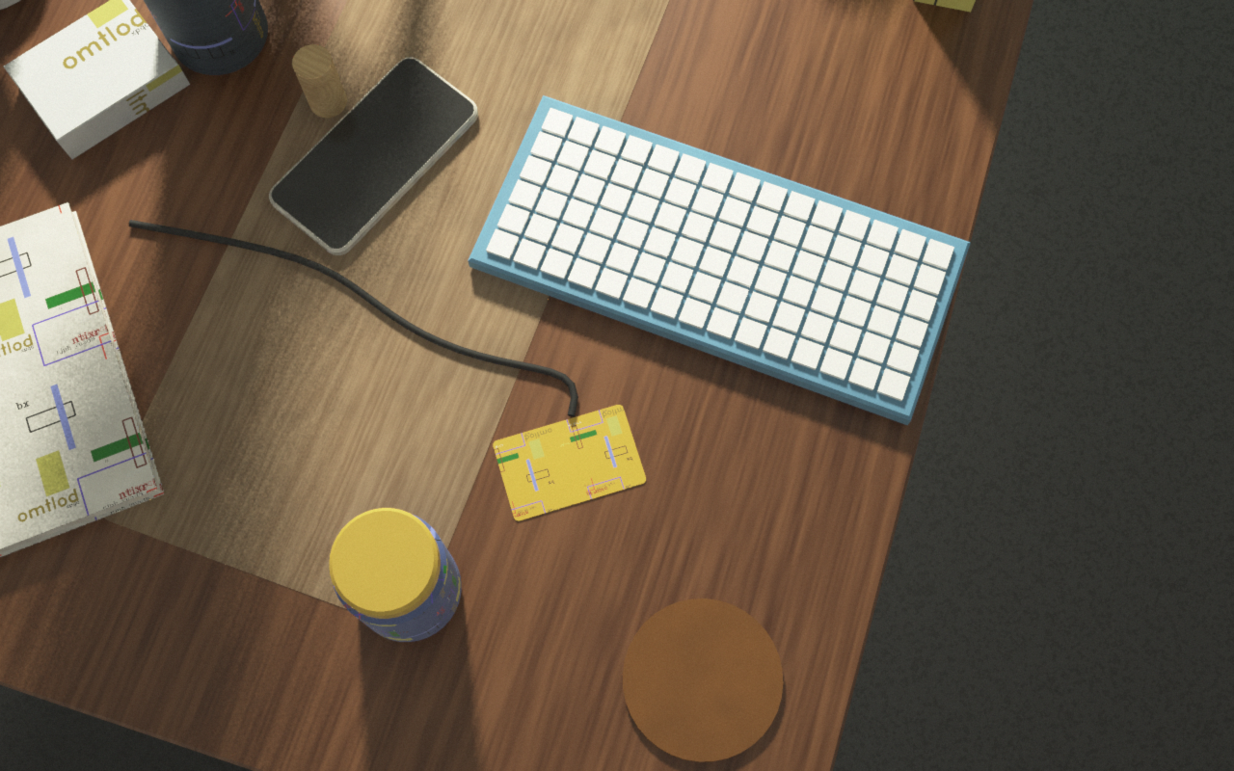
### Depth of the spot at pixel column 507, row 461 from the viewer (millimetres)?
862 millimetres

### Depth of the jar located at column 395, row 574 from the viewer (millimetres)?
743 millimetres

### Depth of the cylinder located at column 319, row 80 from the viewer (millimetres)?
892 millimetres

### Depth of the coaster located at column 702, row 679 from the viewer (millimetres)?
817 millimetres

